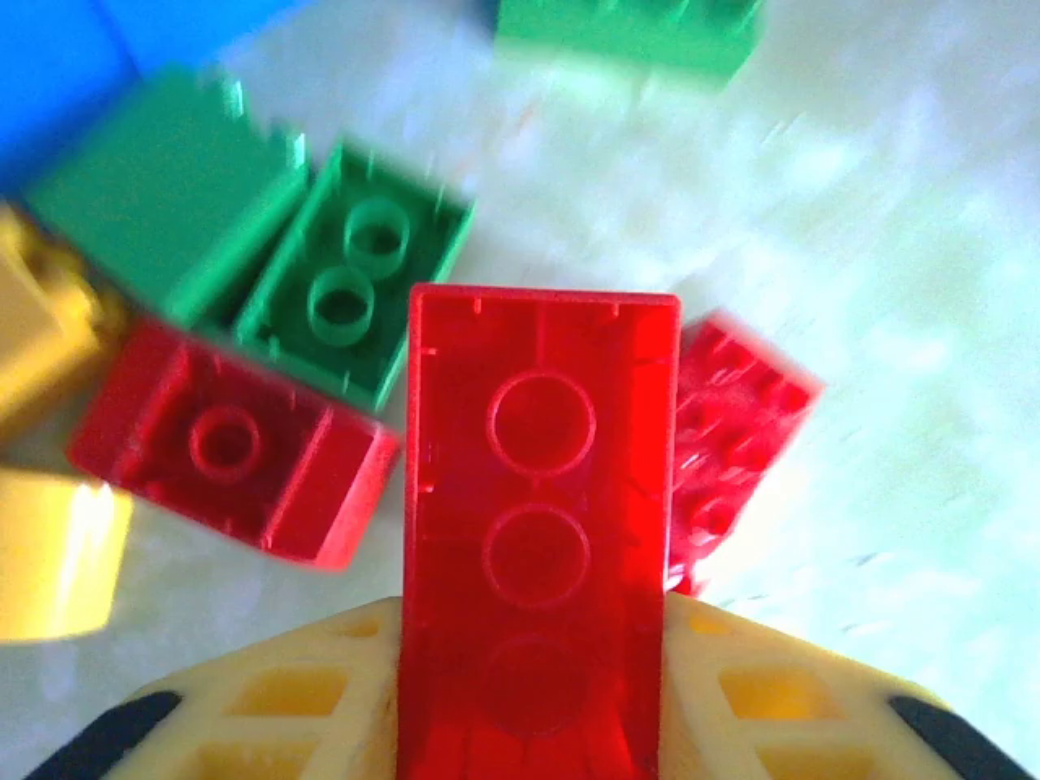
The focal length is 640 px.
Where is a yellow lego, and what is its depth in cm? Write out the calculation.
Location: (62, 524)
Edges: (65, 476), (65, 636)
Size in pixels = 636 − 476 = 160 px
Physical size ≈ 3.3 cm
Depth = focal length × physical size ÷ size in pixels = 640 × 3.3 ÷ 160 = 13.2 cm
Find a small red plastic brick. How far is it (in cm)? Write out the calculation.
Location: (197, 431)
Edges: (103, 389), (373, 510)
Size in pixels = √((373 − 103)² + (510 − 389)²) = 296 px
Physical size ≈ 5.9 cm
Depth = focal length × physical size ÷ size in pixels = 640 × 5.9 ÷ 296 = 12.8 cm
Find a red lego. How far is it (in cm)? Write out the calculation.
Location: (543, 390)
Edges: (406, 531), (666, 543)
Size in pixels = √((666 − 406)² + (543 − 531)²) = 260 px
Physical size ≈ 3.1 cm
Depth = focal length × physical size ÷ size in pixels = 640 × 3.1 ÷ 260 = 7.6 cm
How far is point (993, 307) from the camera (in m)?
0.177
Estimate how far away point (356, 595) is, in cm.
14.7
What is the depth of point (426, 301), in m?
0.075
